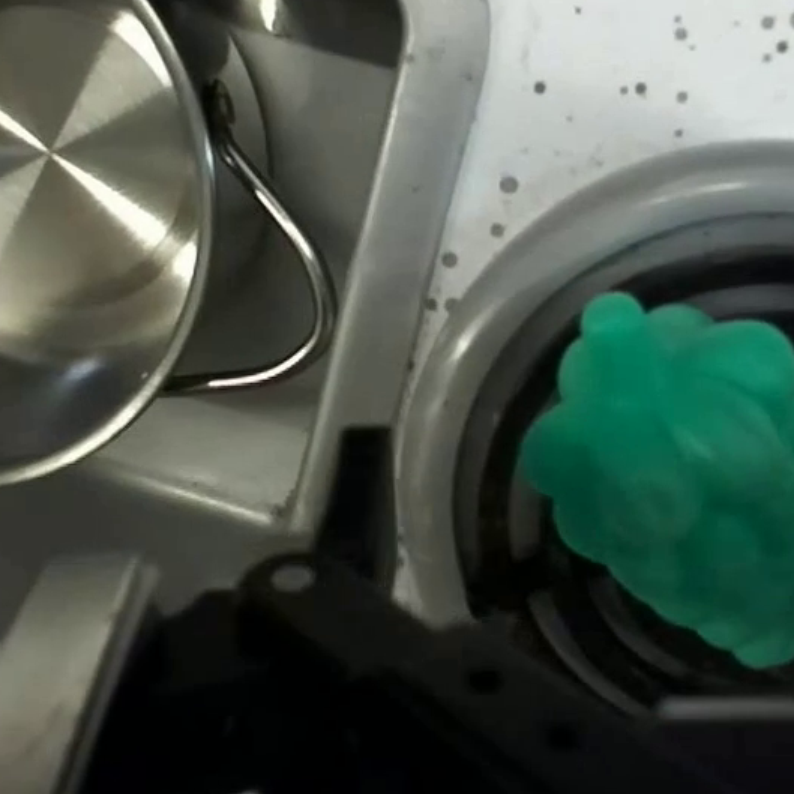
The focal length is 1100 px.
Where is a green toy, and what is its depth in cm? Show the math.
Pixel: (676, 449)
Edge pixels: (640, 600), (769, 324)
Size in pixels = sqrt((769 - 640)**2 + (600 - 324)**2) = 305 px
Physical size ~ 4.6 cm
Distance from the camera = focal length * physical size / size in pixels = 1100 * 4.6 / 305 = 16.6 cm
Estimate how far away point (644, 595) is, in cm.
16.8
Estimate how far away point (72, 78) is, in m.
0.271
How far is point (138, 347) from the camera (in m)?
0.263
